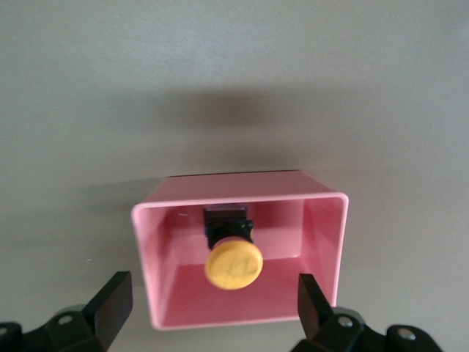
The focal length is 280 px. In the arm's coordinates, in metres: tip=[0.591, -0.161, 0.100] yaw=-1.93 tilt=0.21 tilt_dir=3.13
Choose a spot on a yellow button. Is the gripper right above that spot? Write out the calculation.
Yellow button: at (233, 264)
Going straight down, the gripper lands at: (216, 256)
Gap right in the image ≈ 0.011 m
Gap up in the image ≈ -0.007 m
Image right, in the arm's axes = (cos(yaw), sin(yaw)) = (cos(-1.93), sin(-1.93)) = (-0.352, -0.936)
Image up, in the arm's axes = (-sin(yaw), cos(yaw)) = (0.936, -0.352)
Move = gap right · image right + gap up · image up = 0.011 · (-0.352, -0.936) + (-0.007) · (0.936, -0.352) = (-0.010, -0.008) m
Goal = tip + move = (0.591, -0.161) + (-0.010, -0.008) = (0.581, -0.169) m
Length of the move = √((-0.010)² + (-0.008)²) = 0.013 m
Lined up (within 0.02 m)? 0.013 < 0.02, so yes
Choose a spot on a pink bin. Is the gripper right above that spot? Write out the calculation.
Pink bin: at (242, 187)
Going straight down, the gripper lands at: (216, 256)
Gap right in the image ≈ 0.021 m
Gap up in the image ≈ 0.033 m
Image right, in the arm's axes = (cos(yaw), sin(yaw)) = (cos(-1.93), sin(-1.93)) = (-0.352, -0.936)
Image up, in the arm's axes = (-sin(yaw), cos(yaw)) = (0.936, -0.352)
Move = gap right · image right + gap up · image up = 0.021 · (-0.352, -0.936) + 0.033 · (0.936, -0.352) = (0.023, -0.031) m
Goal = tip + move = (0.591, -0.161) + (0.023, -0.031) = (0.614, -0.192) m
Length of the move = √(0.023² + (-0.031)²) = 0.039 m
Lined up (within 0.02 m)? 0.039 ≥ 0.02, so no
